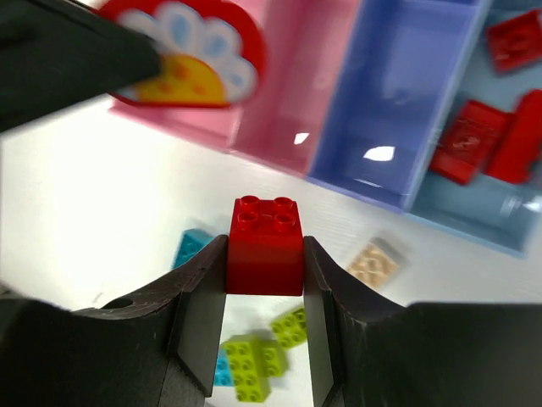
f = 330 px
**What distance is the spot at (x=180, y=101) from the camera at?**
roughly 125 millimetres

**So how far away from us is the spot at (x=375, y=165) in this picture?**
roughly 299 millimetres

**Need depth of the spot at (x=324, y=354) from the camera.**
roughly 71 millimetres

